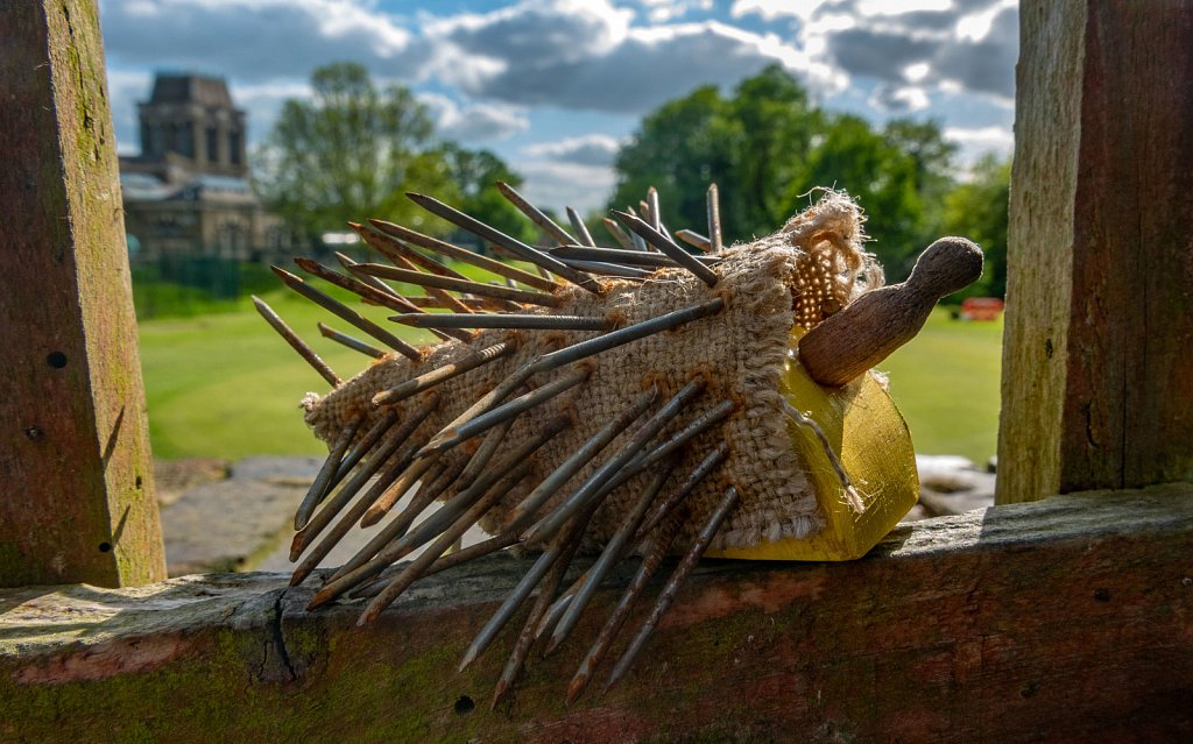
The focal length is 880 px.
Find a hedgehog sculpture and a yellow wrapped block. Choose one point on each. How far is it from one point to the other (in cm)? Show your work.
Hedgehog sculpture: pixel (594, 404), depth ≈ 24.9 cm
Yellow wrapped block: pixel (860, 460), depth ≈ 24.6 cm
Offset in the image plane ≈ 7.6 cm
Depth offset = 24.9 − 24.6 = 0.3 cm
Distance = √(offset in the image plane² + depth offset²) = √(7.6² + 0.3²) = 7.6 cm
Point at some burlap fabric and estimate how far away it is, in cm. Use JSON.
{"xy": [671, 363], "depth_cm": 24.3}
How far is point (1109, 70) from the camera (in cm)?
27.2
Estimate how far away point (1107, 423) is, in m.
0.283
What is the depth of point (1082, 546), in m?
0.252
